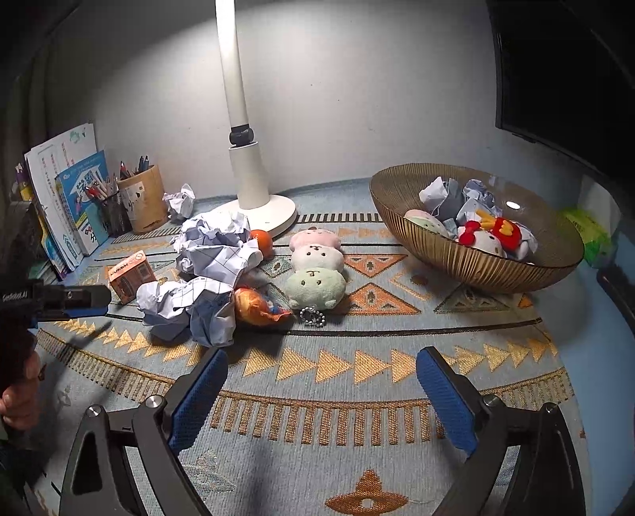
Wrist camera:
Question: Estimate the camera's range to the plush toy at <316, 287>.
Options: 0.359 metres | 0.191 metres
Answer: 0.191 metres

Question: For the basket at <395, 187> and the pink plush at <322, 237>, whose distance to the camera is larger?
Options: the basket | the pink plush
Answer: the basket

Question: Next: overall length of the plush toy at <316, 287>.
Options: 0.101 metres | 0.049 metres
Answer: 0.049 metres

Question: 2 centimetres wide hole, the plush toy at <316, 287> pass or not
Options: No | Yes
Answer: No

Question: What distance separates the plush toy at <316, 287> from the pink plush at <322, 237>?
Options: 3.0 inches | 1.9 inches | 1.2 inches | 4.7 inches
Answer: 3.0 inches

